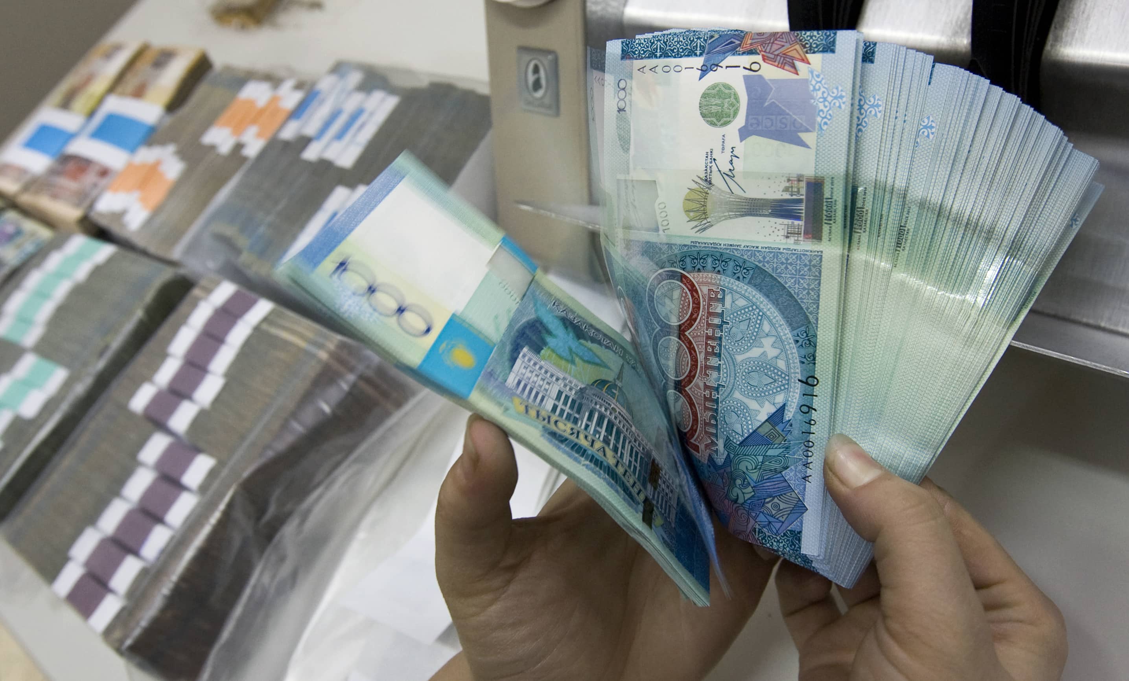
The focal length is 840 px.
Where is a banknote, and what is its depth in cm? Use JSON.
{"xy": [737, 251], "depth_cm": 20.7}
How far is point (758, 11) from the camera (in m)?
0.247
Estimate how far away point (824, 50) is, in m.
0.189
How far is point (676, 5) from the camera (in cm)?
25.7
